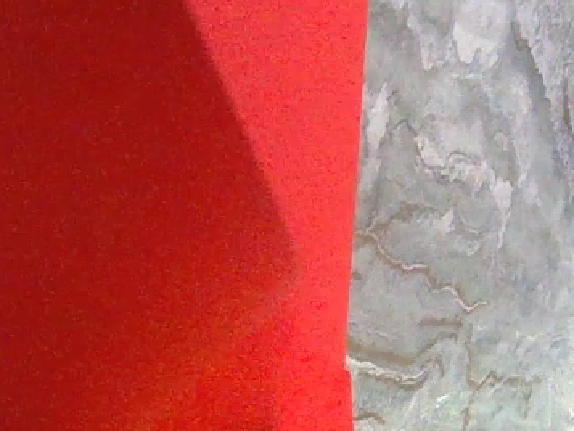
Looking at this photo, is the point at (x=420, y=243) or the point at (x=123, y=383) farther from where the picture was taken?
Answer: the point at (x=420, y=243)
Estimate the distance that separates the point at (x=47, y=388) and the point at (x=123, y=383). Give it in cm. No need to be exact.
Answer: approx. 1 centimetre
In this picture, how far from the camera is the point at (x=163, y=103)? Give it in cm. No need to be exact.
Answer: approx. 6 centimetres
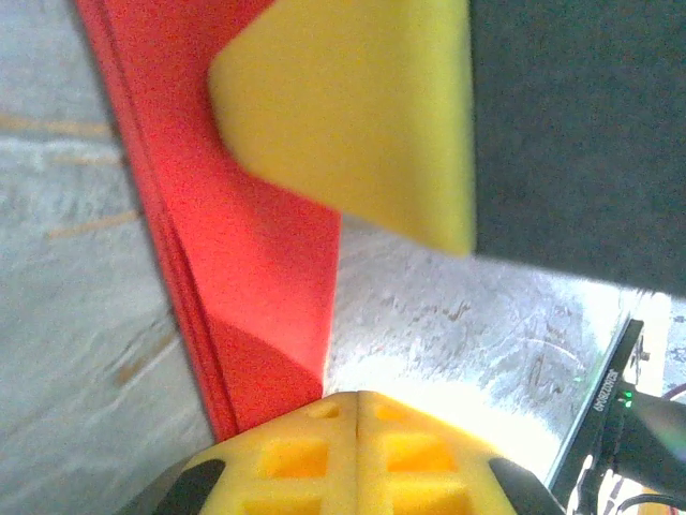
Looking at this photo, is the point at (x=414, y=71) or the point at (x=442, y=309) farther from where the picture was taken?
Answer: the point at (x=442, y=309)
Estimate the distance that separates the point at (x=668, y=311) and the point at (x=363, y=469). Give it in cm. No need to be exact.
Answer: approx. 61 centimetres
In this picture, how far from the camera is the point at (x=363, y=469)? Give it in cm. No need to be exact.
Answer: approx. 6 centimetres
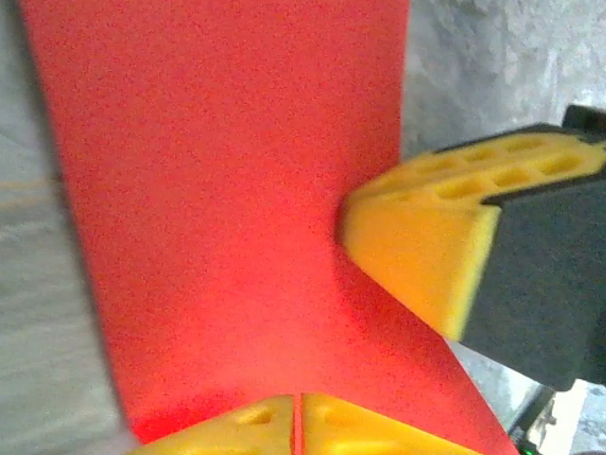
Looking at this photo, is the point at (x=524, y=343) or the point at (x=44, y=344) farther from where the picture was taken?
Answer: the point at (x=524, y=343)
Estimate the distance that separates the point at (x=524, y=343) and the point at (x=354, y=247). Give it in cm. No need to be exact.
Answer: approx. 5 centimetres
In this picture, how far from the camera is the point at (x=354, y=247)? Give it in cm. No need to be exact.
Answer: approx. 13 centimetres
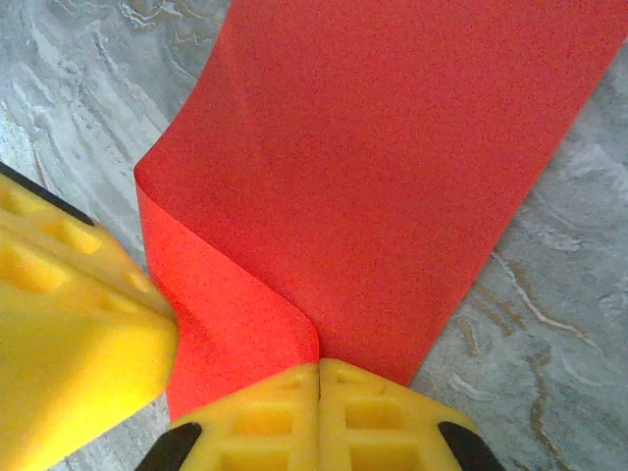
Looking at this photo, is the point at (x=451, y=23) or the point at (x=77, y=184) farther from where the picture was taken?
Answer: the point at (x=77, y=184)
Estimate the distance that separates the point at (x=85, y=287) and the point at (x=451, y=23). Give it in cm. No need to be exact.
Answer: approx. 9 centimetres
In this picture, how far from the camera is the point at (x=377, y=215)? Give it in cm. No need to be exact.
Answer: approx. 9 centimetres
